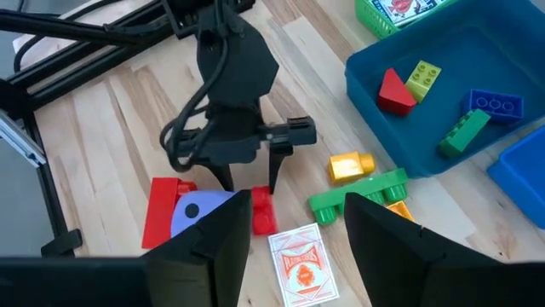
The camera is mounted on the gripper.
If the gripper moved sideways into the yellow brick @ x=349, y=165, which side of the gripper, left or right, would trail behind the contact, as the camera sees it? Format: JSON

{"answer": "left"}

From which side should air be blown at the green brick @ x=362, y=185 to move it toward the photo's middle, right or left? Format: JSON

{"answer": "right"}

